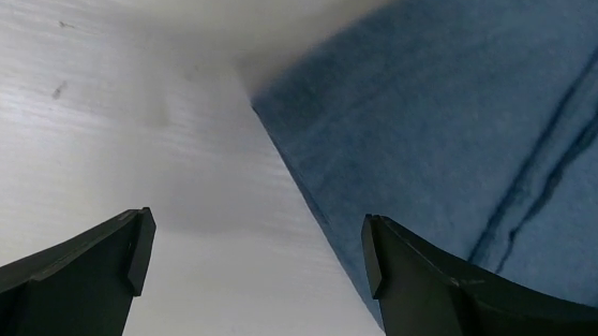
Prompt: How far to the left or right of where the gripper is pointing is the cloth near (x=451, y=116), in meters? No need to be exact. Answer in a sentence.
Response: In the left-right direction, the cloth near (x=451, y=116) is displaced from the claw by 0.08 m right.

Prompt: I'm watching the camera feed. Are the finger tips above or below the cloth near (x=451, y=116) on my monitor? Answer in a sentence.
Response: The finger tips appear below the cloth near (x=451, y=116) in the picture.

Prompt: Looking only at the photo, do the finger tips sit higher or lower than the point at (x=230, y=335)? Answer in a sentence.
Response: The finger tips are higher in the photo.

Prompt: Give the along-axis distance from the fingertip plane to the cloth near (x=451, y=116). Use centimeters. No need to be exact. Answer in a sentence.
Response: In the pointing direction, the distance still to close between the jaws and the cloth near (x=451, y=116) is 5 cm.

